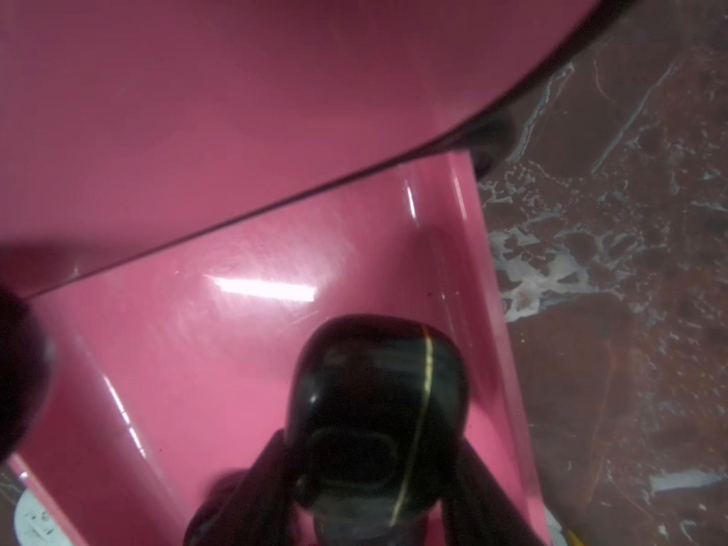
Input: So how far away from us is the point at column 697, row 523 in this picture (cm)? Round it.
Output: Roughly 16 centimetres.
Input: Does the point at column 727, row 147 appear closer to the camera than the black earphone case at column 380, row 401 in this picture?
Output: No.
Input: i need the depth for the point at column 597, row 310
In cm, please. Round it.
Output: Roughly 17 centimetres.
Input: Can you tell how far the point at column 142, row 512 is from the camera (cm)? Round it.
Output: Roughly 14 centimetres.
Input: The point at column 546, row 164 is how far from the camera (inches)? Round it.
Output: Roughly 7 inches.
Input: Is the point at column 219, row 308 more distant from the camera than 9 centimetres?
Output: Yes.
